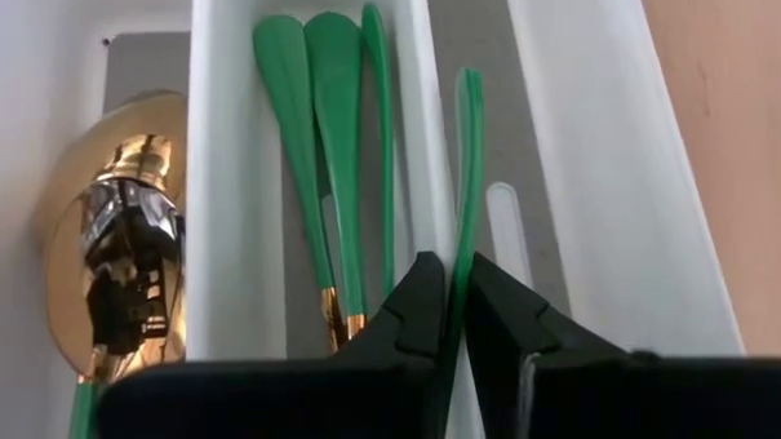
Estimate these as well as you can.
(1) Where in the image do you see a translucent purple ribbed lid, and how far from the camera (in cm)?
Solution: Not in frame.
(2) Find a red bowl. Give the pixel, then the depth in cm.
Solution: Can't see any red bowl.
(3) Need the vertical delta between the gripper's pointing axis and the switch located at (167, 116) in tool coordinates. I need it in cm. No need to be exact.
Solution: Not in frame.
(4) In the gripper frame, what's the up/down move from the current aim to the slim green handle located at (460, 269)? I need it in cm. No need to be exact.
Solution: Up 1 cm.
